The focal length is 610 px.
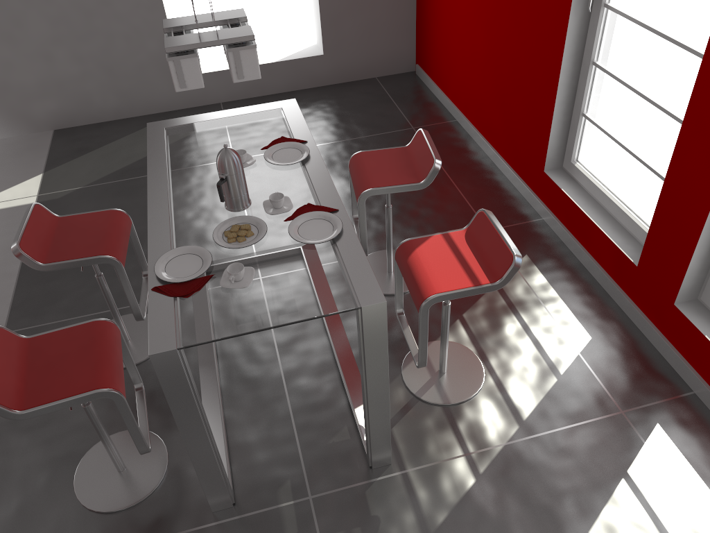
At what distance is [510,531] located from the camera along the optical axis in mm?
2482

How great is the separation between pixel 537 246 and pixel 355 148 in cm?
176

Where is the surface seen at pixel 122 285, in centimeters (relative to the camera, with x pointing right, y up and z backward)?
(-111, -9, -293)

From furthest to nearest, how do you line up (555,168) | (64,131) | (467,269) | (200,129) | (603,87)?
(64,131) > (555,168) > (603,87) > (200,129) > (467,269)

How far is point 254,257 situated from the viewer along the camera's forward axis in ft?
7.63

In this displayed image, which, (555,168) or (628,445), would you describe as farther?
(555,168)

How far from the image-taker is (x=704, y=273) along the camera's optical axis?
9.50ft

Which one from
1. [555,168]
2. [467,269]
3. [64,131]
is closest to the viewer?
[467,269]

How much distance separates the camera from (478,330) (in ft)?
10.9

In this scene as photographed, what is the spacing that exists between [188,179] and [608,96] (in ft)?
7.45

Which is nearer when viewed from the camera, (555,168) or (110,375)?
(110,375)

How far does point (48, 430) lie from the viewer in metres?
2.99

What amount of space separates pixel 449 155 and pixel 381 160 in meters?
1.59

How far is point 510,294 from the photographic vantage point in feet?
11.6

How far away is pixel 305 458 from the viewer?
2793mm

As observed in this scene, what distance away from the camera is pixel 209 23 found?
2.21m

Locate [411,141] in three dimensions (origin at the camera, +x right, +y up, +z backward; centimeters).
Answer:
(31, 69, -340)

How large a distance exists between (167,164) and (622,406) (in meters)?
2.43

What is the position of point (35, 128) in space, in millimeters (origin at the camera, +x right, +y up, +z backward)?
(-2816, 1220, -5422)

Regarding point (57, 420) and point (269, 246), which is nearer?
point (269, 246)

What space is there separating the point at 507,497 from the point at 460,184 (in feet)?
7.96

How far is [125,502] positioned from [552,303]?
240 centimetres

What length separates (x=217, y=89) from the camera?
563 cm
